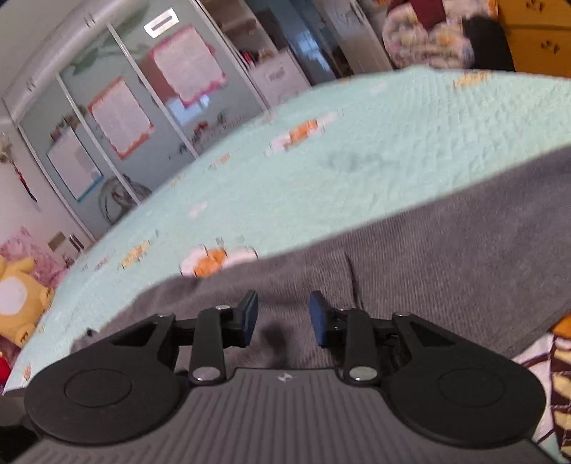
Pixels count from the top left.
Input: Along the viewing direction, how far away is the surface at (x=278, y=332)?
a: 8.6 cm b: 13.5 cm
Output: b
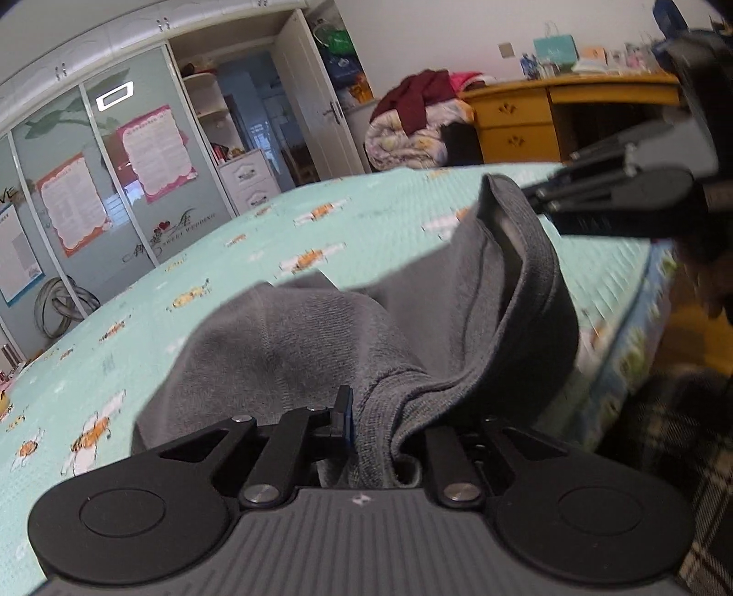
Input: Along the viewing direction, how far away is the surface at (x=529, y=95)?
a: 36.2 cm b: 61.5 cm c: 104.4 cm d: 21.4 cm
Output: c
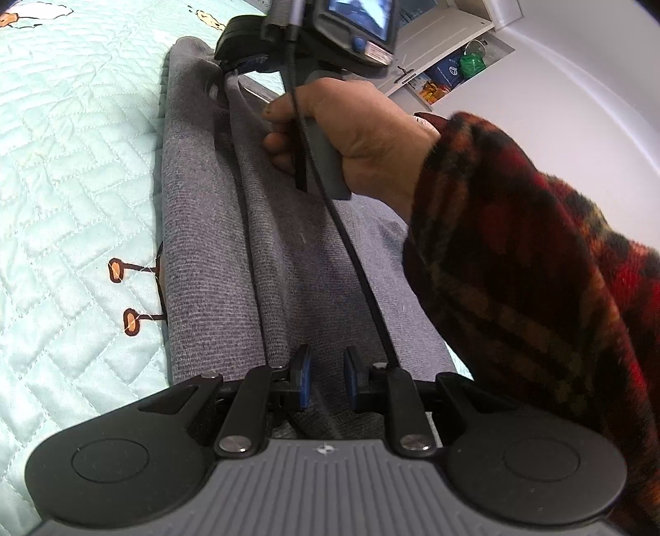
Input: Along the viewing direction, how far away is the surface at (x=399, y=94)?
a: 462.0 cm b: 226.6 cm c: 111.2 cm
Output: b
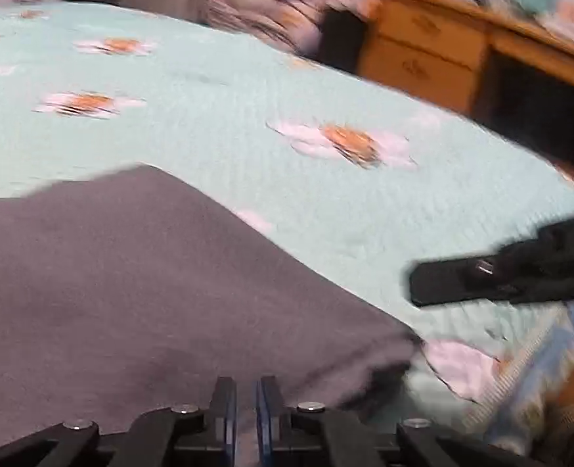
Input: Along the viewing direction, how far away is the surface at (x=200, y=271)?
a: 25.0 cm b: 7.0 cm c: 13.2 cm
Output: a
